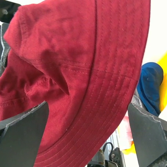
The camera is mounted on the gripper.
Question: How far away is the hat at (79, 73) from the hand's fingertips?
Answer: 3.5cm

